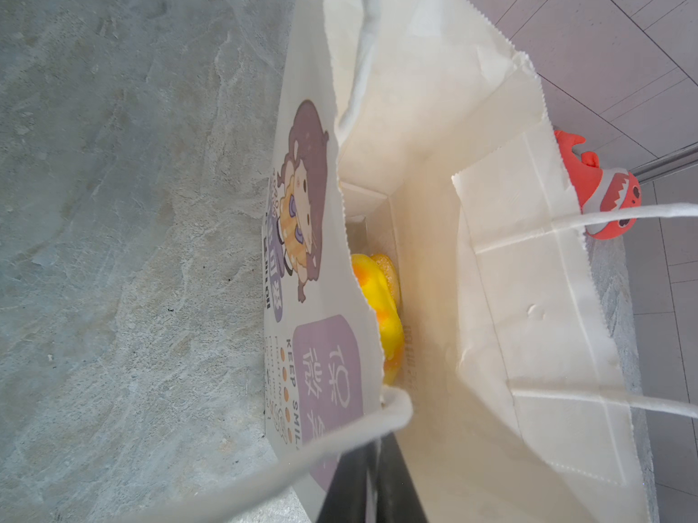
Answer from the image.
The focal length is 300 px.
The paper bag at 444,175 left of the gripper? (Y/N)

N

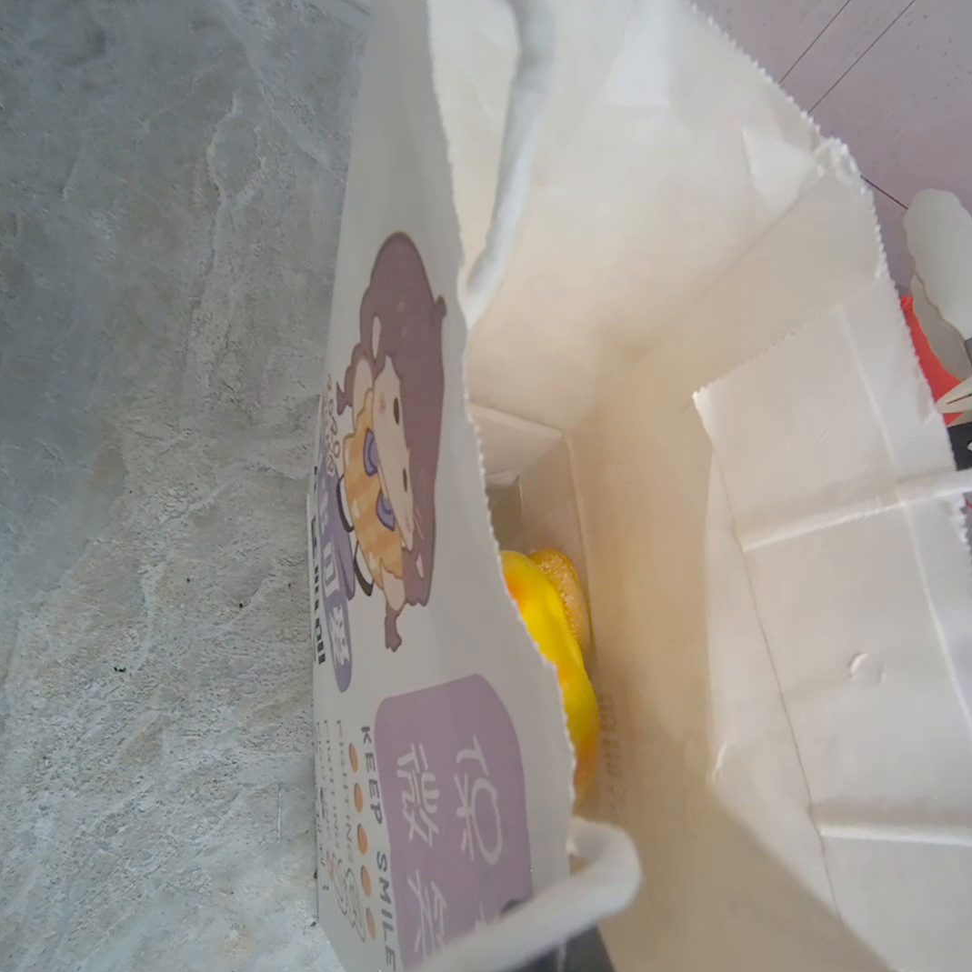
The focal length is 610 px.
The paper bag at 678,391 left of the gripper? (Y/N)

N

